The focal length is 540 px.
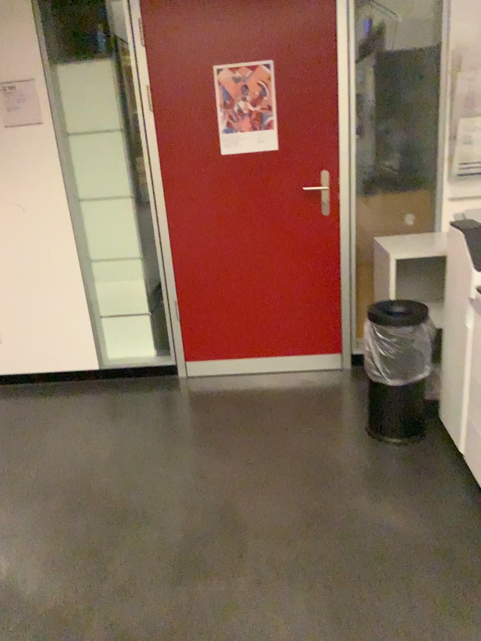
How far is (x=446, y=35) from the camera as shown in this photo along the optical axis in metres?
2.56

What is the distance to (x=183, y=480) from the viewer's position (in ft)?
7.40

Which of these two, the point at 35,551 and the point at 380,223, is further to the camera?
the point at 380,223

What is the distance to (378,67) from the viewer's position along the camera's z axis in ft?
8.90

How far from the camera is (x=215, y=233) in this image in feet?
9.64

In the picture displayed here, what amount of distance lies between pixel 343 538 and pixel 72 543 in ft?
3.19

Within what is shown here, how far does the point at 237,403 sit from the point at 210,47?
1810 millimetres

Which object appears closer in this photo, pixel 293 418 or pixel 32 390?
pixel 293 418

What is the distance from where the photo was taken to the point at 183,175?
9.34 ft

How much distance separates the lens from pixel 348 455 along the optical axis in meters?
2.33

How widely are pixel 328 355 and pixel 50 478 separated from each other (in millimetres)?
1633

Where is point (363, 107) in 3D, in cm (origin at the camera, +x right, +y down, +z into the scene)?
(64, -107, 278)

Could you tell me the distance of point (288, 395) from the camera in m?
2.91

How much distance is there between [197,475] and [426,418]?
1078 millimetres

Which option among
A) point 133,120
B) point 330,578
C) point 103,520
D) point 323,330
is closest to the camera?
point 330,578

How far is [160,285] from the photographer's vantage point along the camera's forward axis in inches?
123

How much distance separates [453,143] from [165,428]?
2023 millimetres

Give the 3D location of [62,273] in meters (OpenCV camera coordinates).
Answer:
(-1.01, -0.23, 3.06)

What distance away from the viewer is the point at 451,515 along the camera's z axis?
76.1 inches

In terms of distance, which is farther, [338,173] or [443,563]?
[338,173]

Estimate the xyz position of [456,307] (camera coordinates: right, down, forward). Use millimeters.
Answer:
(871, -22, 2154)

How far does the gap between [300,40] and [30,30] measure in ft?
4.38

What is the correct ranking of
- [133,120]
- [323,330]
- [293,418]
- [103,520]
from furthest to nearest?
[323,330] > [133,120] > [293,418] > [103,520]
